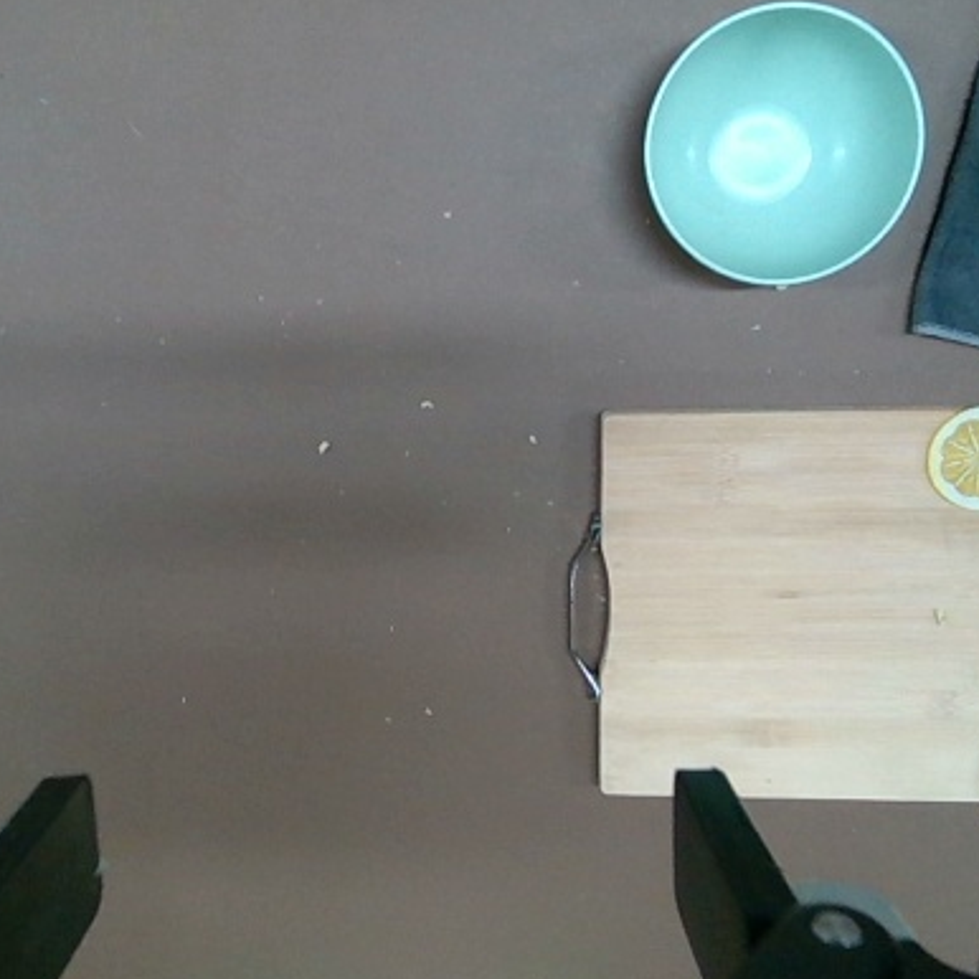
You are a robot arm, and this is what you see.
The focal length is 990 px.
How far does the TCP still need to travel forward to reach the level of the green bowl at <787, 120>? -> 0.366 meters
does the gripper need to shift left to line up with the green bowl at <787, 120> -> No
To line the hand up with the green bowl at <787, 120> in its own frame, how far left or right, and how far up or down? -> Right by 0.189 meters, then up by 0.179 meters
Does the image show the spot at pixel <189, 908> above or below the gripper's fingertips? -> Below
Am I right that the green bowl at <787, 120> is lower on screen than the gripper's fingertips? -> No
